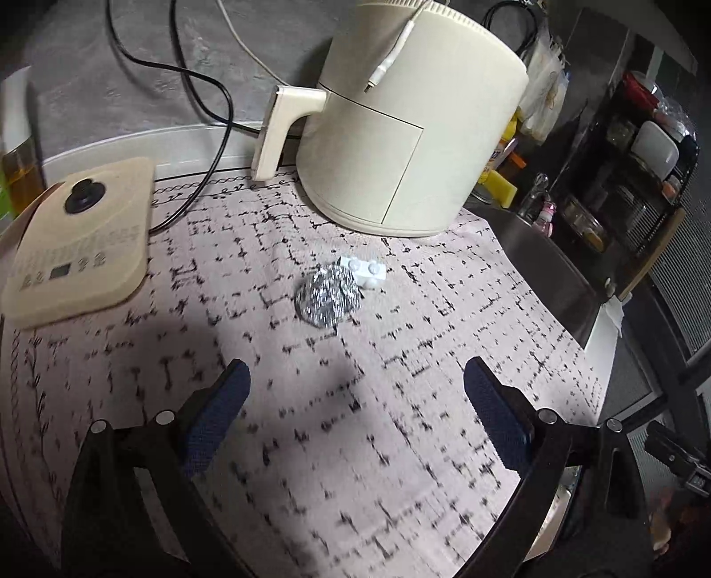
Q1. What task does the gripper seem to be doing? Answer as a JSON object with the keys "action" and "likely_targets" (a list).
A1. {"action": "reaching to pick something up", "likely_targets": ["crumpled foil ball", "white toy brick"]}

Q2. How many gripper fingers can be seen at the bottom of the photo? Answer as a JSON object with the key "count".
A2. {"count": 2}

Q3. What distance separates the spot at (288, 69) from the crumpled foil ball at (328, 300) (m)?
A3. 0.335 m.

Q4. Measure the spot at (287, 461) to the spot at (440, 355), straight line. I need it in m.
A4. 0.152 m.

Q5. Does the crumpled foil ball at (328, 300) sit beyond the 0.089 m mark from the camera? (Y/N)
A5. Y.

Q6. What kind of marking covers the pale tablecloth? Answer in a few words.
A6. Dark, broken script-like lines

